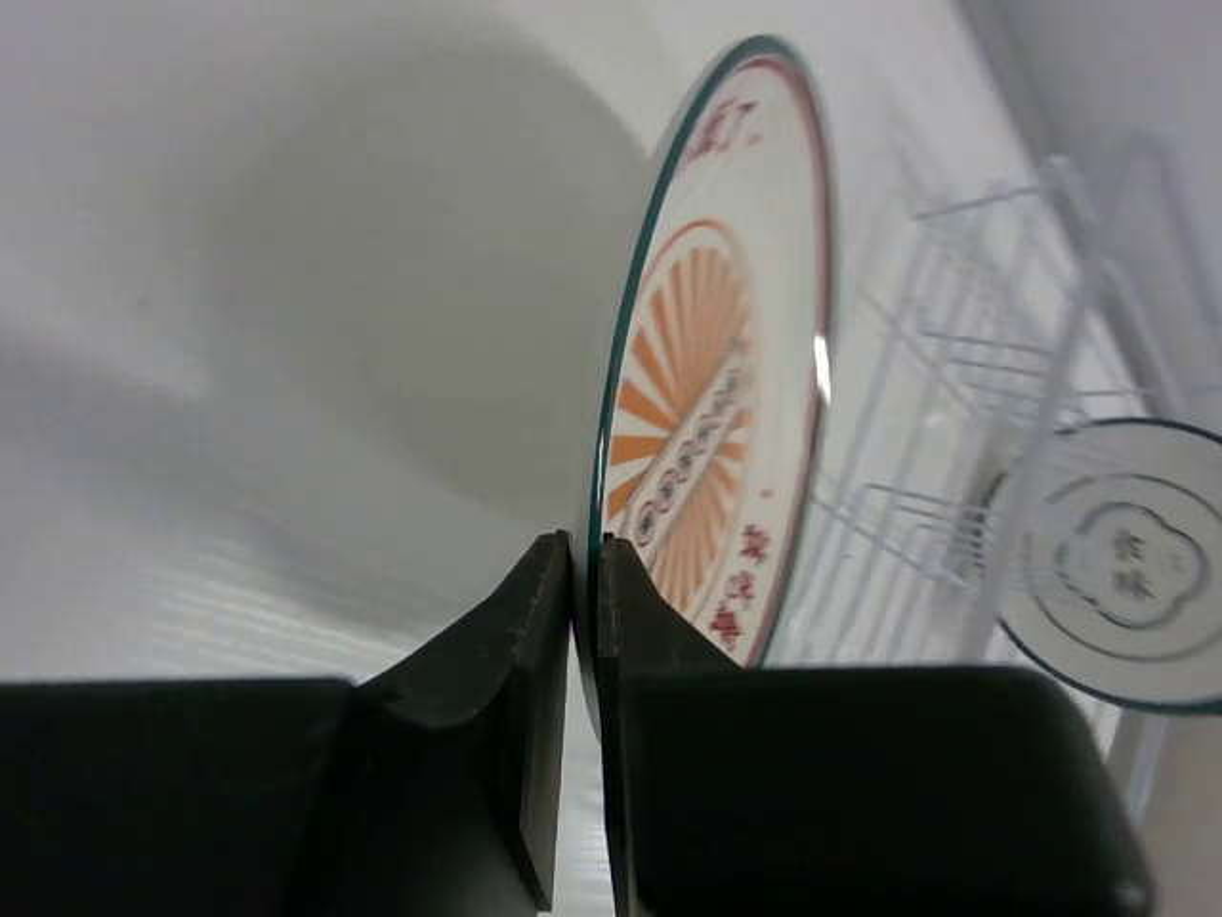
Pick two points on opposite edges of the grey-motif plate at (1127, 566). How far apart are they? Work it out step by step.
True span ≈ 17.6 cm
Opposite edges: (1111, 419), (1111, 700)
Span in the image = 700 − 419 = 281 px
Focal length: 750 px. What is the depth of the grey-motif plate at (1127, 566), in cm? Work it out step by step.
Depth = focal length × true span ÷ span in the image = 750 × 17.6 ÷ 281 = 47.0 cm
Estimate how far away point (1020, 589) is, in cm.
47.6
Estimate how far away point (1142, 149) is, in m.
0.527
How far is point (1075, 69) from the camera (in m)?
0.490
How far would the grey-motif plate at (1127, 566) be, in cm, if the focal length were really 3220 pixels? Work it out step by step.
Depth = focal length × true span ÷ span in the image = 3220 × 17.6 ÷ 281 = 201.7 cm
